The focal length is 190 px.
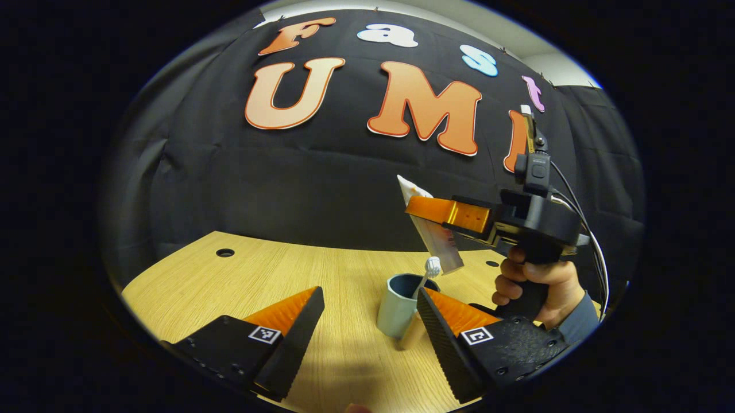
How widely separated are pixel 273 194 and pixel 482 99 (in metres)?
0.87

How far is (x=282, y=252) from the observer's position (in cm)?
49.4

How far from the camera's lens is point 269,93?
1.342 ft

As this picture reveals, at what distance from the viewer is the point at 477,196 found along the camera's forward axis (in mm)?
598

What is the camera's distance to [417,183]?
21.93 inches

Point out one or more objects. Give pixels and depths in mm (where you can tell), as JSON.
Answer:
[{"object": "toothbrush", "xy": [430, 268]}, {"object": "pale blue-grey cup", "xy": [398, 311], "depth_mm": 224}, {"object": "light wood-grain desktop", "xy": [275, 281], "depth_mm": 349}]

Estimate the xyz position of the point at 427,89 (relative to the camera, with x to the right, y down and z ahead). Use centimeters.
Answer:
(20.2, -45.2, 46.1)

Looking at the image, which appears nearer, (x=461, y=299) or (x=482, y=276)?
(x=461, y=299)

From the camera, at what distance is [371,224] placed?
1.901ft

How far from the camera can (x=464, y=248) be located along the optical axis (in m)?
0.68

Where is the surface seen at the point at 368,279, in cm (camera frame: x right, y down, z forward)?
(0.5, 19.9, 43.4)

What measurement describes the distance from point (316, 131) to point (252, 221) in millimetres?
386

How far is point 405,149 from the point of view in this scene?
520 millimetres

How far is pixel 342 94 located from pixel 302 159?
0.25 m

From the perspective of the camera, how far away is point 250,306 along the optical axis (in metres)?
0.24

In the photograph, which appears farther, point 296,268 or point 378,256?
point 378,256

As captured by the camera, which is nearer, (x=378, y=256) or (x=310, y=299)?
(x=310, y=299)

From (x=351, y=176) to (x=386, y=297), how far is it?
38.9 centimetres
